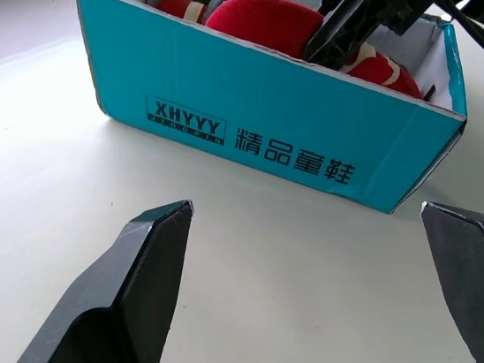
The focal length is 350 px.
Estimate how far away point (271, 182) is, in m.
0.24
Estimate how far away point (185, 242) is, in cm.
9.8
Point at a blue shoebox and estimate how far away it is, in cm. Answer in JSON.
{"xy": [260, 142], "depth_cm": 21.8}
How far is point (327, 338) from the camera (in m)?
0.17
